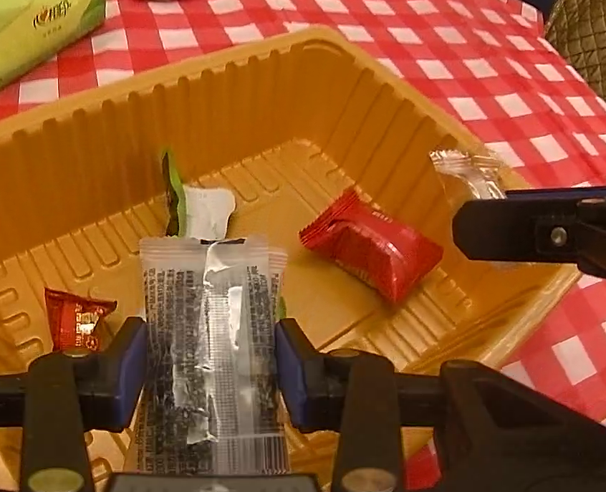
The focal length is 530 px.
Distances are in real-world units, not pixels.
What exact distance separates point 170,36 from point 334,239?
9.32 inches

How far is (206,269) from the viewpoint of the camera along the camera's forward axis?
15.8cm

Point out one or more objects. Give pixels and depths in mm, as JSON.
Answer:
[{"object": "large red snack packet", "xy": [370, 248], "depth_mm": 265}, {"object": "small red candy", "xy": [77, 319], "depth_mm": 213}, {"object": "silver-green packet", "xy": [198, 213], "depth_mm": 267}, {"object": "orange plastic tray", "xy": [55, 147], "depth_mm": 232}, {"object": "green tissue box", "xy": [5, 3], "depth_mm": 278}]

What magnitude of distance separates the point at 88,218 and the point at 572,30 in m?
0.95

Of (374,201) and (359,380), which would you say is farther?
(374,201)

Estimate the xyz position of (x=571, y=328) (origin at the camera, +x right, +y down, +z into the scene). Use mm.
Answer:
(169, 53, 301)

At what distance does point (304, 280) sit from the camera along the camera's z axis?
27.8cm

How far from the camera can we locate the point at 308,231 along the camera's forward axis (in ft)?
0.91

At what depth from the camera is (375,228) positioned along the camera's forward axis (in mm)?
268

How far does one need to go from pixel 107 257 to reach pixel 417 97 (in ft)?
0.63

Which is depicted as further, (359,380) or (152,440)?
(152,440)

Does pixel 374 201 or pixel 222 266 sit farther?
pixel 374 201

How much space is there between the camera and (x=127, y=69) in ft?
1.17

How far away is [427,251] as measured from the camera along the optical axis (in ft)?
0.90

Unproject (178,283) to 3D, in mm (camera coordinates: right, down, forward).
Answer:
(-37, 11, 154)

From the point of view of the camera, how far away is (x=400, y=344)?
267 millimetres

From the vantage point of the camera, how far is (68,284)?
244mm

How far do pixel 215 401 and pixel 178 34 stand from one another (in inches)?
13.64
